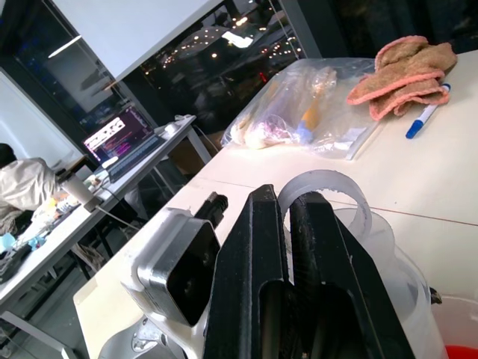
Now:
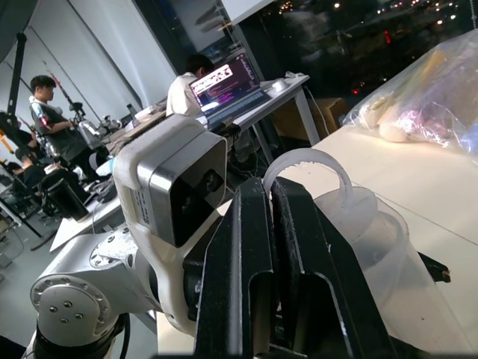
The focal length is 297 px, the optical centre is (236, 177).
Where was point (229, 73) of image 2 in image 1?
[122, 125]
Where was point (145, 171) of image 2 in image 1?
moved
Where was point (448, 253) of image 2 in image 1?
hidden
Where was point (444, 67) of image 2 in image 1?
[278, 91]
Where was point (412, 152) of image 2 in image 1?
[270, 153]
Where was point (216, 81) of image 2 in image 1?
[110, 135]
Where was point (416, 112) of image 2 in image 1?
[263, 123]
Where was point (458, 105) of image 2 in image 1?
[289, 114]
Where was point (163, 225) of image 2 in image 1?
moved
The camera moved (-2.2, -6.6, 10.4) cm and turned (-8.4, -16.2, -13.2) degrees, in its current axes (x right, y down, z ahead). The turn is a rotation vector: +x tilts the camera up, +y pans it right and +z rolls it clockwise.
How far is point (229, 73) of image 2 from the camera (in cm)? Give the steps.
In image 1: (122, 125)
Lens distortion: small
With the camera's turn undone = (122, 125) rotated by (8.4, 16.2, 13.2) degrees = (227, 68)
Disparity in y = 68 - 73 = -5 px, too small to triangulate
Depth by eye ≈ 164.3 cm
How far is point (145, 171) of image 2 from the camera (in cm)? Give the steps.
In image 1: it moved, so can't triangulate
Depth by eye ≈ 11.1 cm
